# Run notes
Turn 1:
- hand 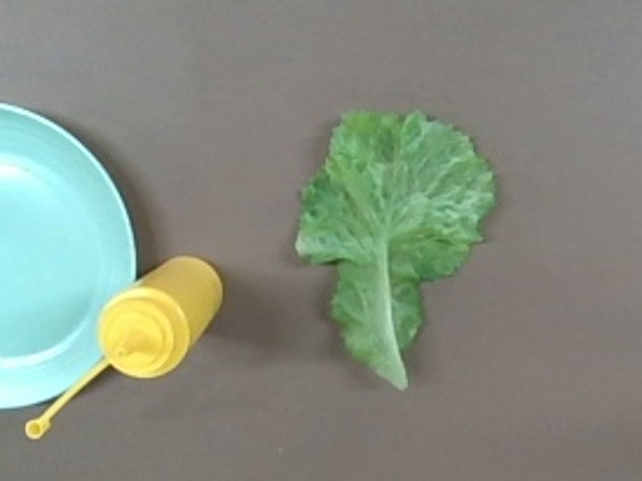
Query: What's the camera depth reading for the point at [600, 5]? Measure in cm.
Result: 57
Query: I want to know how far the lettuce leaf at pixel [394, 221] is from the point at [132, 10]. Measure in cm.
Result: 21
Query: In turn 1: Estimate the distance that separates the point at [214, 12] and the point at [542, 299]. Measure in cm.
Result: 28
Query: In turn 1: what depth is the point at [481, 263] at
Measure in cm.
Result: 60
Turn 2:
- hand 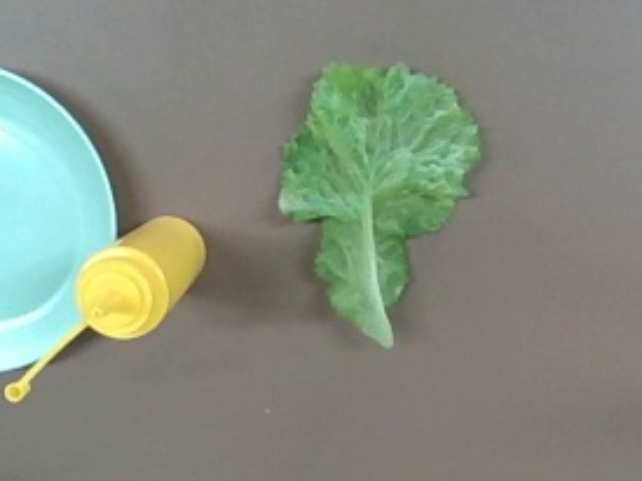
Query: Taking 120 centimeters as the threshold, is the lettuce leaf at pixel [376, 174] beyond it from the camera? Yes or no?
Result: no
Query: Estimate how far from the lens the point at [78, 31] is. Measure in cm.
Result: 58
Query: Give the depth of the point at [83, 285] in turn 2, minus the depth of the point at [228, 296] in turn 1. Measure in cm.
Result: -16
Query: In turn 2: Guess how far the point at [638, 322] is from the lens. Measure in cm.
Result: 59
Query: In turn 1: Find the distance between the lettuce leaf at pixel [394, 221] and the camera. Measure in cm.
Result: 57
